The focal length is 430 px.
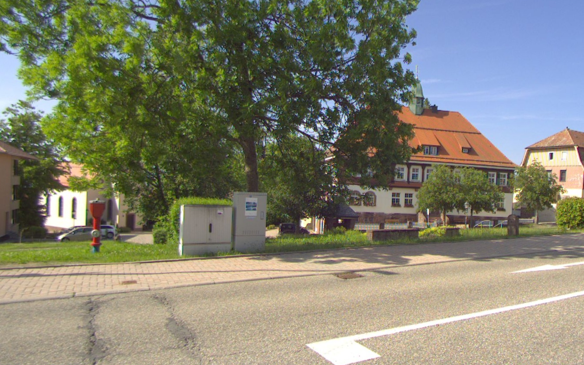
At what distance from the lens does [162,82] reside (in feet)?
33.2

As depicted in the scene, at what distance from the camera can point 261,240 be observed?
10581 millimetres

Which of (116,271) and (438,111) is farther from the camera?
(438,111)

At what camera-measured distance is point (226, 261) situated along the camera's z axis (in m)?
8.69

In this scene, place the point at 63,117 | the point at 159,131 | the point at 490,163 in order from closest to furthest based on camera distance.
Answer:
the point at 159,131, the point at 63,117, the point at 490,163

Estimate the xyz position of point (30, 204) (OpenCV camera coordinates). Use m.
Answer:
(-40.97, 3.45, 73.24)

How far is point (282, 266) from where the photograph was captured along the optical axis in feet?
26.8

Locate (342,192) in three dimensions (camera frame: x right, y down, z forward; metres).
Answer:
(1.79, 0.34, 14.77)

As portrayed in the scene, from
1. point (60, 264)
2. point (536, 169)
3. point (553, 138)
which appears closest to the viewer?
point (60, 264)

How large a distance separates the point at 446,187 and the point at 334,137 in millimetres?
40662

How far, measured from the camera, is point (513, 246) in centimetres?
1155

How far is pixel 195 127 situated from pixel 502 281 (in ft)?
22.5

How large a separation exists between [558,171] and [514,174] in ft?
52.0

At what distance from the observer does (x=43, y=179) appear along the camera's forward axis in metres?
69.7

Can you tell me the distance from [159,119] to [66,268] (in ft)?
12.8

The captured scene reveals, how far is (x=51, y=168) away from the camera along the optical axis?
7022cm

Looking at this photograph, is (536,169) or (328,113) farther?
(536,169)

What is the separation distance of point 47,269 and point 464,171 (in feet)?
163

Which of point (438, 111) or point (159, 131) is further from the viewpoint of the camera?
point (438, 111)

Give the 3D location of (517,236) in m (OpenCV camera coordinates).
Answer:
(7.75, 1.77, 13.84)

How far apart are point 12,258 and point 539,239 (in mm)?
14338

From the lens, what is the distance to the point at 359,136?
12.7 m

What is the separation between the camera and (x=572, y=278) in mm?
7140
